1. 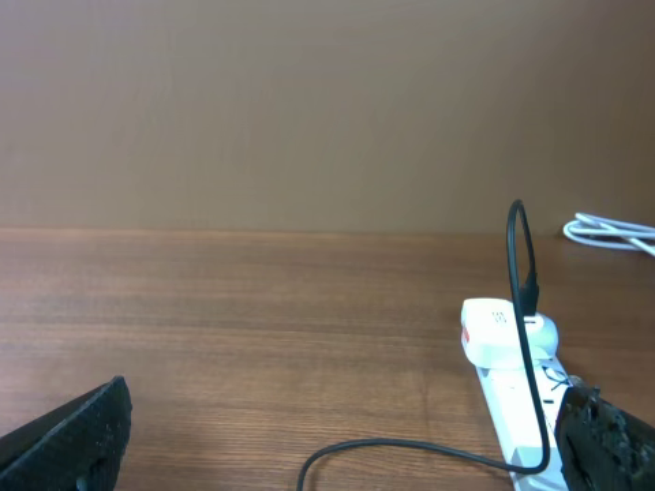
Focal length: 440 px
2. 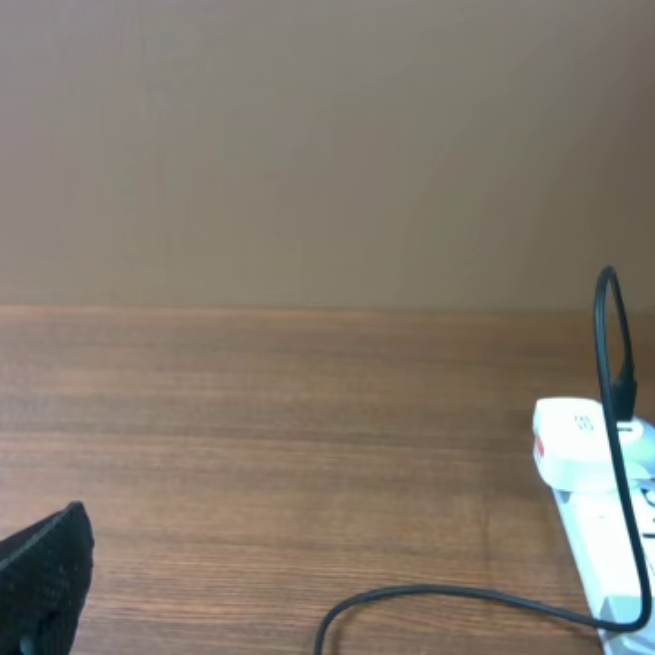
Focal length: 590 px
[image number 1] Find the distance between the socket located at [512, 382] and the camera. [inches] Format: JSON {"answer_in": 13.1}
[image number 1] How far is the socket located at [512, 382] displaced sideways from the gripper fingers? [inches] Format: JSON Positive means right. {"right_in": 4.9}
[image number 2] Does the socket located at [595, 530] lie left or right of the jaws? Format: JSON {"answer": "right"}
